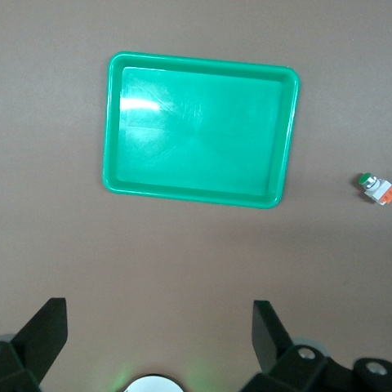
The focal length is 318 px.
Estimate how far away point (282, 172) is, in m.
0.58
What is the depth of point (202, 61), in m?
0.55
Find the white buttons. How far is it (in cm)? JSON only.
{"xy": [376, 189], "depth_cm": 57.6}
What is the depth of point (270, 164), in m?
0.60
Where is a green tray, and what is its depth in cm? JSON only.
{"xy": [198, 60], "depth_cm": 55.0}
